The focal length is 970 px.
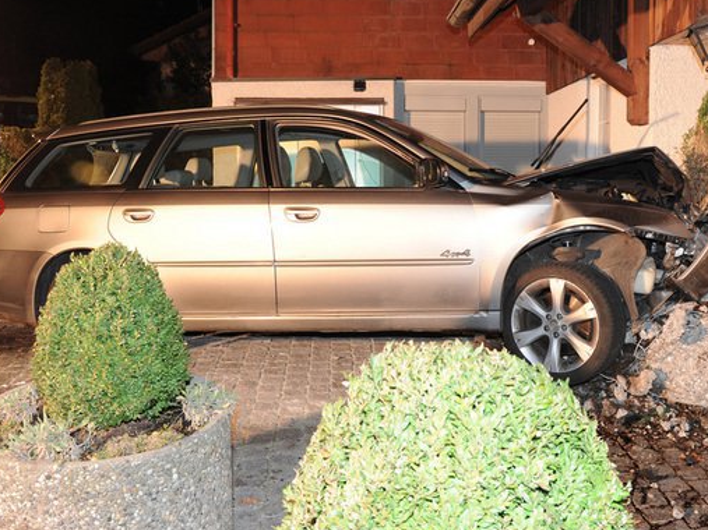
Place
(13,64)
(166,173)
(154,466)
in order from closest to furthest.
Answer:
(154,466), (166,173), (13,64)

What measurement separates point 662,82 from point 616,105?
58.3 inches

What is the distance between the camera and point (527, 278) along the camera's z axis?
259 inches

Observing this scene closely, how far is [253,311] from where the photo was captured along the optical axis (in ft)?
23.1

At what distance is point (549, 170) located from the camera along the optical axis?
7.11 m

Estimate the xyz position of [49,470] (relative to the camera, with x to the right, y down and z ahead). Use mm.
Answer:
(-1127, 764, 3649)

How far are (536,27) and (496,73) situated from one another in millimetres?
4157

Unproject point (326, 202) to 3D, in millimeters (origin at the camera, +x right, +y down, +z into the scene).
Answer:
(-197, -443, 6914)

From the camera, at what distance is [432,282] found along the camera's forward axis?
268 inches

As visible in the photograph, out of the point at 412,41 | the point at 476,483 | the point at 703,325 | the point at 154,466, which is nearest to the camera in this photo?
the point at 476,483

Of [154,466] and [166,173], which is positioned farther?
[166,173]

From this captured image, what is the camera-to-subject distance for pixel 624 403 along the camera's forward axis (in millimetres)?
6221

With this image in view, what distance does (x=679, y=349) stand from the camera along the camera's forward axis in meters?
6.17

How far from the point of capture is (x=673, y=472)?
16.9 ft

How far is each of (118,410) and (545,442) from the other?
234 cm

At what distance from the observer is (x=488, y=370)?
2268 millimetres

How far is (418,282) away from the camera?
6821 millimetres

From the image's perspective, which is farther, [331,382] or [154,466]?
[331,382]

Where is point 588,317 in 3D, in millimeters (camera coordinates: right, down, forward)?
(1567, 350, 6380)

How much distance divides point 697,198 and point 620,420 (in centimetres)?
176

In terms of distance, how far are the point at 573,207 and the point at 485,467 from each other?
481 centimetres

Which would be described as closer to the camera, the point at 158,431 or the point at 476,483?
the point at 476,483

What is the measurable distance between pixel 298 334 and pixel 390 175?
1.51 metres
